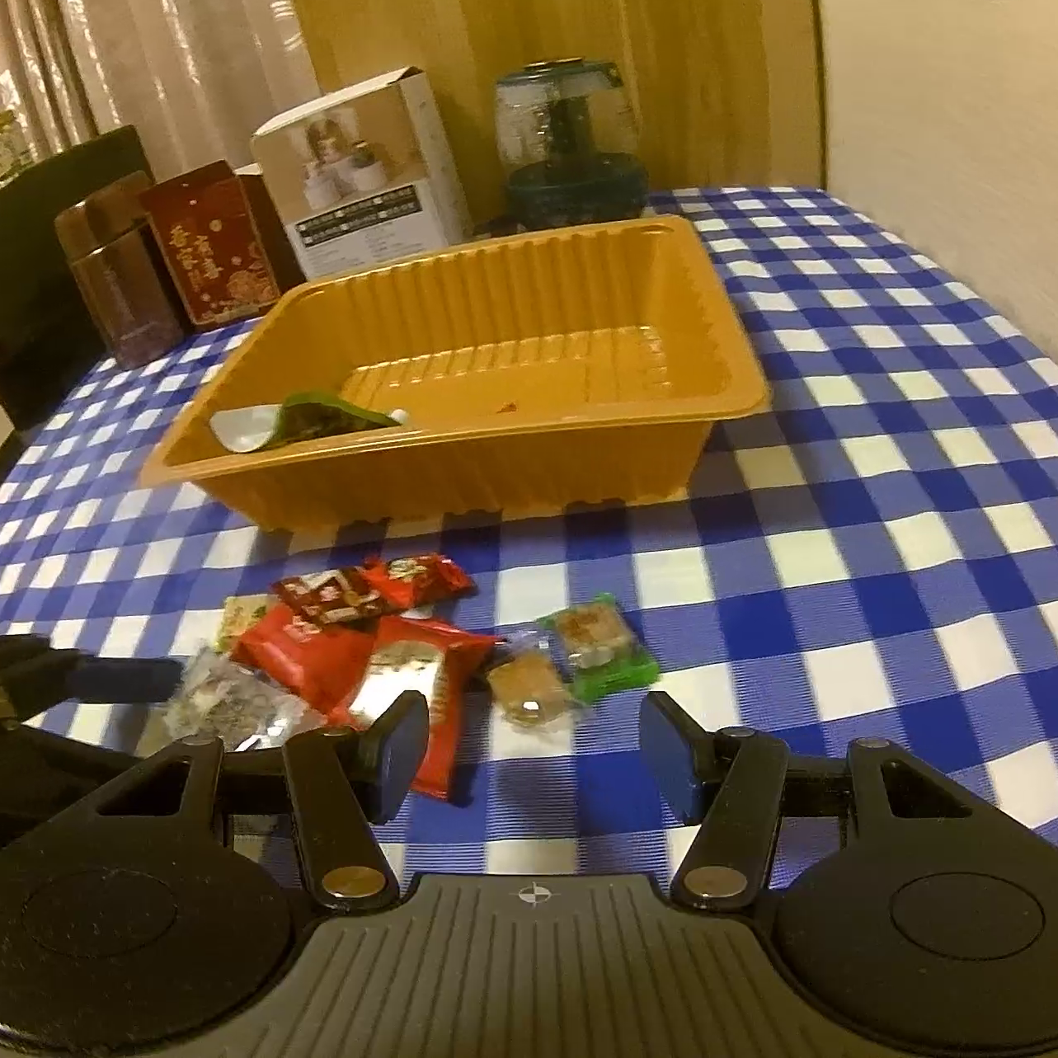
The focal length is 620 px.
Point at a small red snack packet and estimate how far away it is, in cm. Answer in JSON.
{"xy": [413, 579], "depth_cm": 22.7}
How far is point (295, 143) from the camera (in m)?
0.379
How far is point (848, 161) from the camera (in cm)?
46.5
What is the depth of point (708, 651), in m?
0.206
